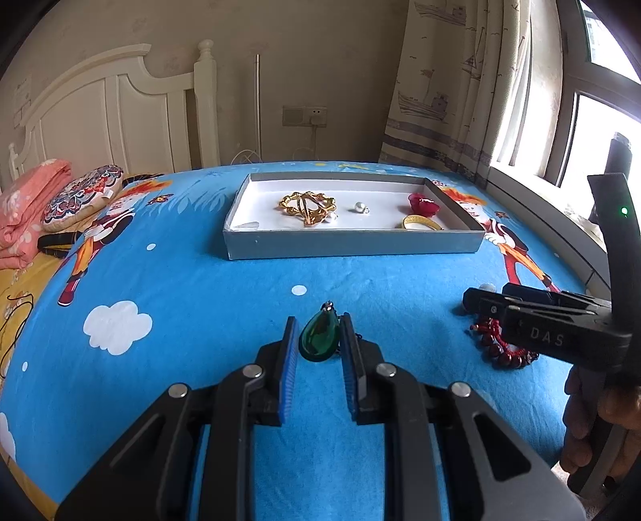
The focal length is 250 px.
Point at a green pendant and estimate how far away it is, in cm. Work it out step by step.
Location: (319, 337)
Edges: (304, 357), (338, 317)
Size in the image = √((338 − 304)² + (357 − 317)²) = 52 px
Real size ≈ 2.7 cm
Distance = focal length × real size / size in the image = 250 × 2.7 / 52 = 13.0 cm
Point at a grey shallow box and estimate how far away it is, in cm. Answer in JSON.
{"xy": [257, 230], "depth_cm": 21.3}
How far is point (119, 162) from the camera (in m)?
0.75
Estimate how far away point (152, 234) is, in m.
0.27
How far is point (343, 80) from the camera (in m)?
0.77
